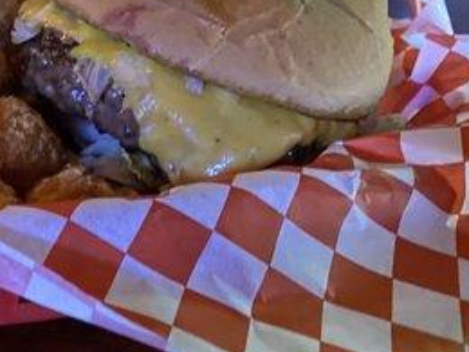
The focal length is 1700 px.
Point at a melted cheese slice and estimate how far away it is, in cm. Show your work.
Position in the image: (186, 107)
Edges: (20, 24), (349, 136)
Size in pixels = √((349 - 20)² + (136 - 24)²) = 348 px
Physical size ≈ 10.3 cm
Depth = focal length · physical size / size in pixels = 1700 · 10.3 / 348 = 50.3 cm
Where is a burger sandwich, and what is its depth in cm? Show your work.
Position in the image: (193, 46)
Edges: (20, 13), (385, 85)
Size in pixels = √((385 - 20)² + (85 - 13)²) = 372 px
Physical size ≈ 11.2 cm
Depth = focal length · physical size / size in pixels = 1700 · 11.2 / 372 = 51.2 cm
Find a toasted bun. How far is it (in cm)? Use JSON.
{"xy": [219, 6], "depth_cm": 50.7}
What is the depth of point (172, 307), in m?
0.438
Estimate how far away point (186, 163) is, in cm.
50.3
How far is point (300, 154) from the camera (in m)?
0.522
